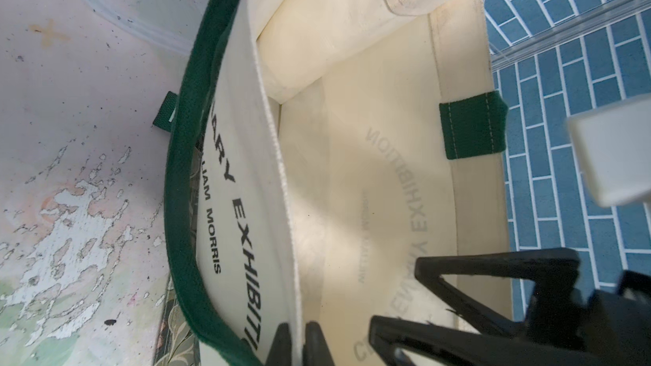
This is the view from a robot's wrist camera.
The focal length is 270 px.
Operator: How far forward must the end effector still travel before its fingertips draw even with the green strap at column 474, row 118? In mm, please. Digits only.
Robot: 112
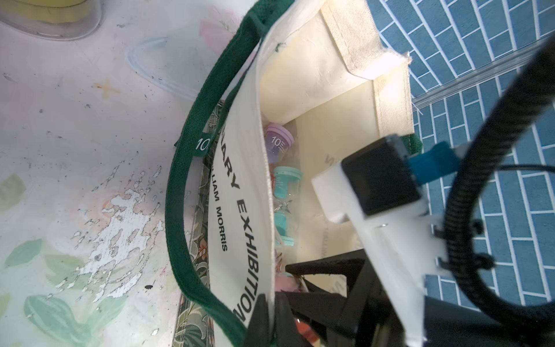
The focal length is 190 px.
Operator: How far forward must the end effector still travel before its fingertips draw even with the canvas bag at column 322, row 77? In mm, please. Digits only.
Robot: 159
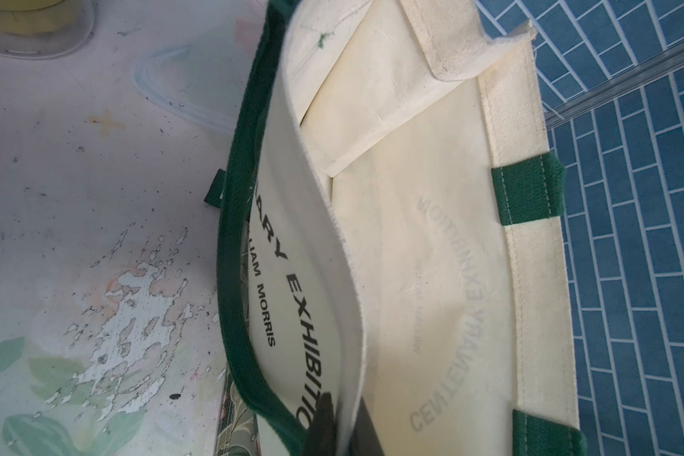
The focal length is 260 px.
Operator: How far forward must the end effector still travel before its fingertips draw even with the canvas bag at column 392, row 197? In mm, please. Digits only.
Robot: 184
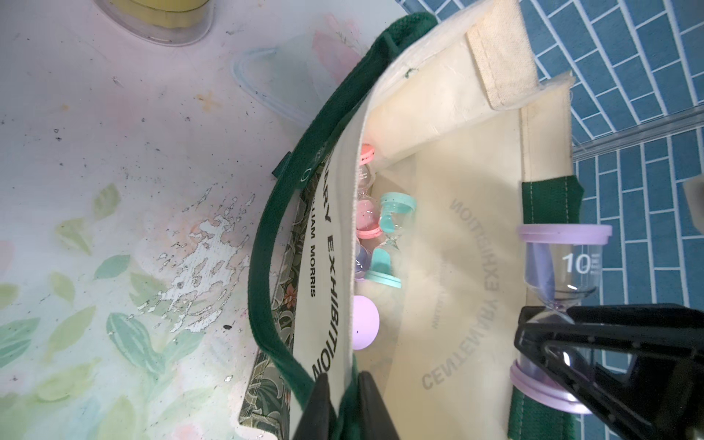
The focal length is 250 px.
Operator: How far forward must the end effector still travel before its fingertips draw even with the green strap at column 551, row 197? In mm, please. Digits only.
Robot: 113
